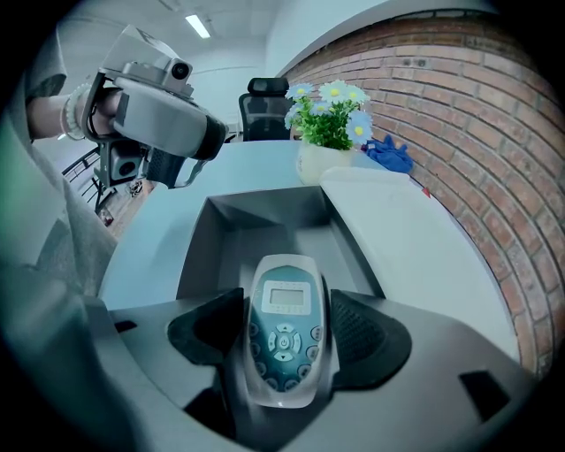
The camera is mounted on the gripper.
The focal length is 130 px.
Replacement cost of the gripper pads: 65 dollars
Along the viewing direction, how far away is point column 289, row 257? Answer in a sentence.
The scene depth at point column 289, row 257 is 101 mm.

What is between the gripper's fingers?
A remote control

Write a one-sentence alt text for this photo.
A wide-angle view of a gripper at work over a table, with potted flowers and an office chair in the background.

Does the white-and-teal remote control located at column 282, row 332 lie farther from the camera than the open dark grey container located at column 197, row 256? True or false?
False

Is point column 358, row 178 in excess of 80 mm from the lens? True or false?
True

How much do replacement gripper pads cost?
65 dollars

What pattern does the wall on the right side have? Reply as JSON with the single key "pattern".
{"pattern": "brick"}

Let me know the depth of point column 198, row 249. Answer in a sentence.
From the viewpoint of this photo, point column 198, row 249 is 100 mm away.

